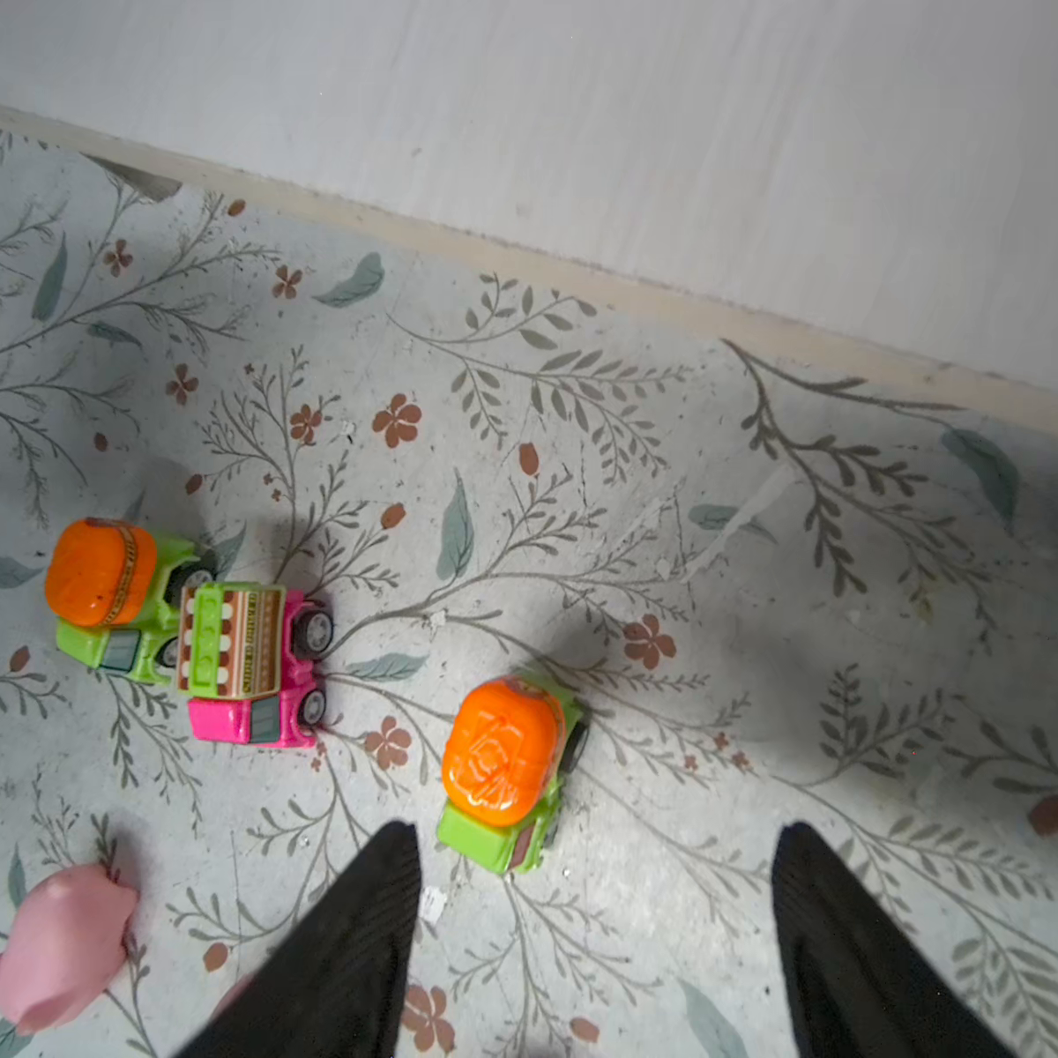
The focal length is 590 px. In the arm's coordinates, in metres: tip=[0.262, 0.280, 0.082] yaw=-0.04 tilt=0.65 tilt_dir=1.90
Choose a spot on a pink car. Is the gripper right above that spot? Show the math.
Pink car: pixel (254, 633)
Where the gripper would land: (663, 746)
Gap right in the picture ~ -0.111 m
Gap up in the picture ~ 0.030 m
Picture right, in the arm's axes = (cos(yaw), sin(yaw)) = (cos(-0.04), sin(-0.04)) = (0.999, -0.040)
Picture up, in the arm's axes = (-sin(yaw), cos(yaw)) = (0.040, 0.999)
Move = gap right * picture right + gap up * picture up = -0.111 * (0.999, -0.040) + 0.030 * (0.040, 0.999) = (-0.110, 0.034) m
Goal = tip + move = (0.262, 0.280) + (-0.110, 0.034) = (0.152, 0.314) m
Distance to move = sqrt((-0.110)**2 + 0.034**2) = 0.115 m
Lined up (within 0.02 m)? 0.115 >= 0.02, so no
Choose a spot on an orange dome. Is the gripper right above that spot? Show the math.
Orange dome: pixel (101, 570)
Where the gripper would land: (663, 746)
Gap right in the picture ~ -0.162 m
Gap up in the picture ~ 0.047 m
Picture right, in the arm's axes = (cos(yaw), sin(yaw)) = (cos(-0.04), sin(-0.04)) = (0.999, -0.040)
Picture up, in the arm's axes = (-sin(yaw), cos(yaw)) = (0.040, 0.999)
Move = gap right * picture right + gap up * picture up = -0.162 * (0.999, -0.040) + 0.047 * (0.040, 0.999) = (-0.160, 0.053) m
Goal = tip + move = (0.262, 0.280) + (-0.160, 0.053) = (0.102, 0.333) m
Distance to move = sqrt((-0.160)**2 + 0.053**2) = 0.169 m
Lined up (within 0.02 m)? 0.169 >= 0.02, so no
